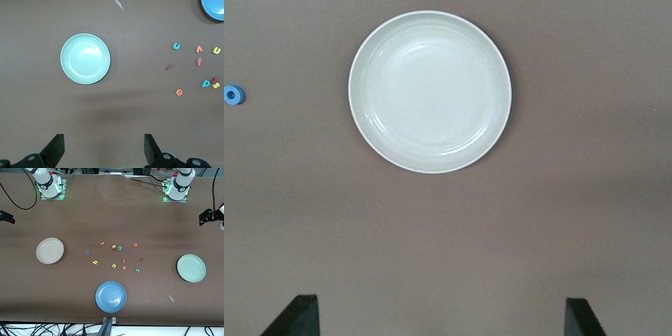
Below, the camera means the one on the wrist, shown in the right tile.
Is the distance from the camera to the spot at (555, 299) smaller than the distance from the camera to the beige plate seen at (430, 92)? no
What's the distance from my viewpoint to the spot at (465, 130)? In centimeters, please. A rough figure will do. 54 cm
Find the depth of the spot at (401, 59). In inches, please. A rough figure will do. 20 in
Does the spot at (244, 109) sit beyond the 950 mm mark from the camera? no
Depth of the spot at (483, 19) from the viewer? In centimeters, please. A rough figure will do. 49 cm
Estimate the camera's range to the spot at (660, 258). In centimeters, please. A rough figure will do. 57 cm
